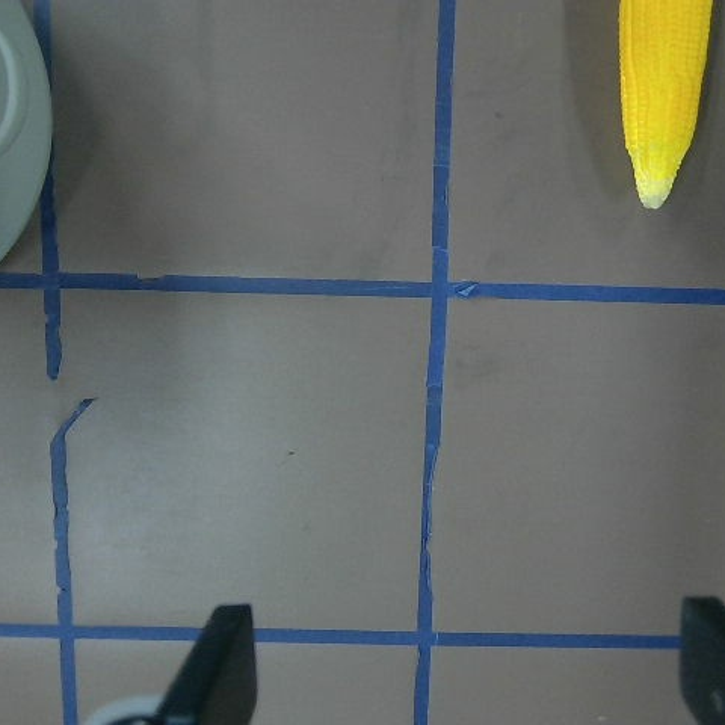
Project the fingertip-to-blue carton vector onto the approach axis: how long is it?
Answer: No blue carton in view, so I can't say.
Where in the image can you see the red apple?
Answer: I can't answer that: there isn't a red apple in the photo.
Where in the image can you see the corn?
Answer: x=666, y=76
